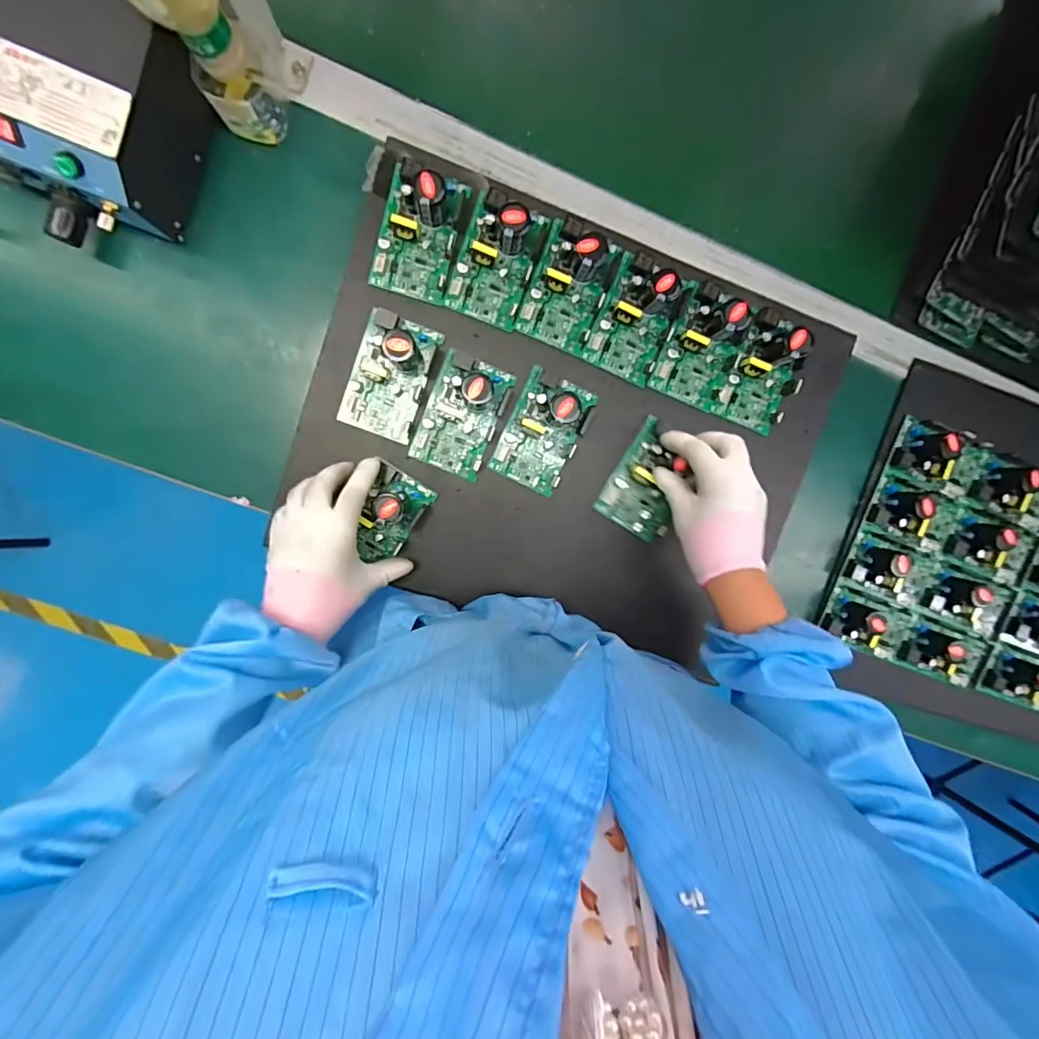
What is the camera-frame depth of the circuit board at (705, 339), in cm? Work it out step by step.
Edge pixels: (725, 290), (677, 400)
Real size across the line of sight: about 11.5 cm
Size in the image = sqrt((725 - 677)^2 + (400 - 290)^2) = 120 px
Focal length: about 490 px
Distance from the camera = focal length * real size / size in the image = 490 * 11.5 / 120 = 47.0 cm
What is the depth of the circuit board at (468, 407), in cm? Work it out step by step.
Edge pixels: (483, 363), (440, 469)
Real size across the line of sight: about 10.8 cm
Size in the image = sqrt((483 - 440)^2 + (469 - 363)^2) = 114 px
Distance from the camera = focal length * real size / size in the image = 490 * 10.8 / 114 = 46.4 cm
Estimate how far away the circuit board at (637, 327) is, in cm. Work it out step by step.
Edge pixels: (660, 263), (609, 372)
Real size across the line of sight: about 11.3 cm
Size in the image = sqrt((660 - 609)^2 + (372 - 263)^2) = 120 px
Distance from the camera = focal length * real size / size in the image = 490 * 11.3 / 120 = 46.1 cm
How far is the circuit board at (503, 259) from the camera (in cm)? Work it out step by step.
Edge pixels: (518, 199), (474, 319)
Real size across the line of sight: about 11.6 cm
Size in the image = sqrt((518 - 474)^2 + (319 - 199)^2) = 128 px
Distance from the camera = focal length * real size / size in the image = 490 * 11.6 / 128 = 44.4 cm
